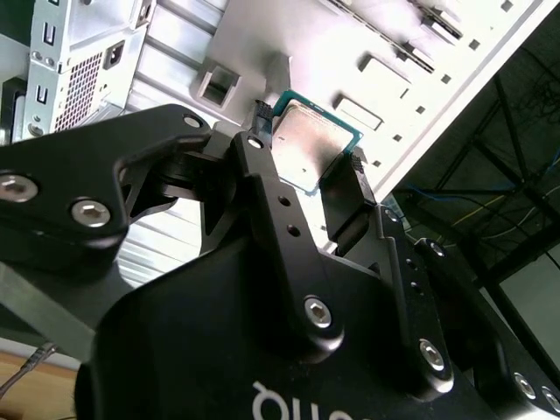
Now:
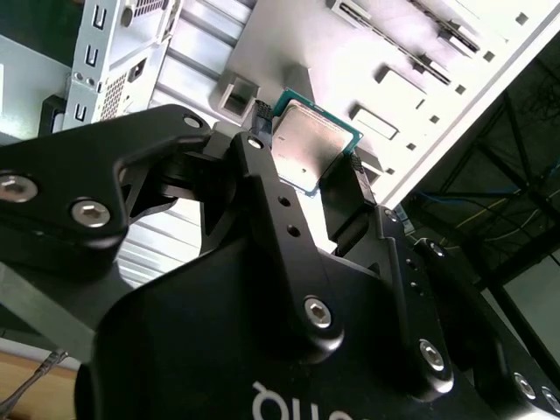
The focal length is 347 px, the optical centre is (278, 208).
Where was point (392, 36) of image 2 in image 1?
[374, 23]
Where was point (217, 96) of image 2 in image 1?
[196, 85]
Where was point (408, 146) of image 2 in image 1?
[394, 137]
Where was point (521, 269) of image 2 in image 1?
[517, 267]
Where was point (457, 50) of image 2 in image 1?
[440, 37]
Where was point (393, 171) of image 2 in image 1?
[379, 164]
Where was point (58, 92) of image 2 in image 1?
[19, 74]
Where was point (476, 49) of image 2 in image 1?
[459, 36]
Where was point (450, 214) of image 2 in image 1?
[446, 212]
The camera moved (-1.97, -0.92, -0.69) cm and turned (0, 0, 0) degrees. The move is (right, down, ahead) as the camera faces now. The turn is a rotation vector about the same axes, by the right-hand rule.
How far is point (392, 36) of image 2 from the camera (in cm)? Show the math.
Same point in image 1: (374, 23)
Lens distortion: small
Without the rotation = (374, 23) rotated by (0, 0, 0) degrees = (374, 23)
Parallax in x = 374 - 392 = -18 px
Pixels from centre = 374 - 278 = 96 px
Depth = (focal length · move right - pixels from centre · move ahead) / parallax = (347 · (-1.97) - 96 · (-0.69)) / (-18) = (-683.59 - (-66.24)) / (-18) = -617.35 / (-18) = 34.3 cm
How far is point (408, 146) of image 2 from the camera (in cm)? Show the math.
Same point in image 1: (394, 137)
Lens distortion: small
Without the rotation = (394, 137) rotated by (0, 0, 0) degrees = (394, 137)
Parallax in x = 394 - 408 = -14 px
Pixels from centre = 394 - 278 = 116 px
Depth = (focal length · move right - pixels from centre · move ahead) / parallax = (347 · (-1.97) - 116 · (-0.69)) / (-14) = (-683.59 - (-80.04)) / (-14) = -603.55 / (-14) = 43.1 cm
